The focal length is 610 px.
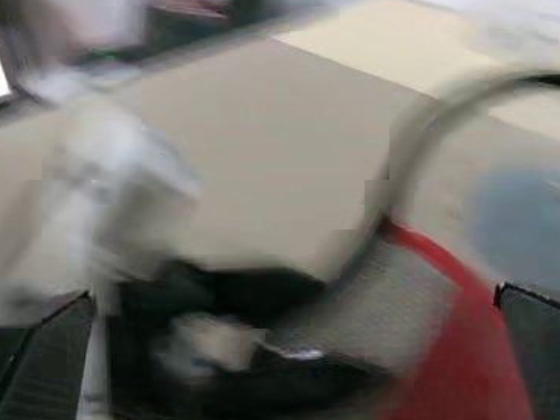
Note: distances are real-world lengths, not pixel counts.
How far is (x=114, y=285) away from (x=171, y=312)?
2.3cm

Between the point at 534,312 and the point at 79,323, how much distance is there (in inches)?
2.87

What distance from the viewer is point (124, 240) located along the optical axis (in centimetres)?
19.6

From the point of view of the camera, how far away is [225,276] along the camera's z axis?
0.246 metres

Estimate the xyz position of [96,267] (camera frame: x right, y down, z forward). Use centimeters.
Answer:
(-5.9, 1.9, 19.4)

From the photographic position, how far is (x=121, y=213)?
0.621 ft

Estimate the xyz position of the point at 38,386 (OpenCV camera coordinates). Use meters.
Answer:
(-0.031, 0.023, 0.075)

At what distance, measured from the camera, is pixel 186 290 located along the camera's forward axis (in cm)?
21.8

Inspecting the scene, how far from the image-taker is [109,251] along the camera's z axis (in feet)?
0.637

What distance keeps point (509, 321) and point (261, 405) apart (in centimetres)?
13.0

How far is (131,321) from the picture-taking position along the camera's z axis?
0.204 metres

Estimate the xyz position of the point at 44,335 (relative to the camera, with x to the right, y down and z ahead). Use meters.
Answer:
(-0.031, 0.017, 0.078)

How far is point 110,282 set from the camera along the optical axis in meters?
0.199

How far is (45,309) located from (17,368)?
19mm

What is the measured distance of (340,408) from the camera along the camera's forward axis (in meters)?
0.239

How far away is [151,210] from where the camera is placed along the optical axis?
0.638 feet
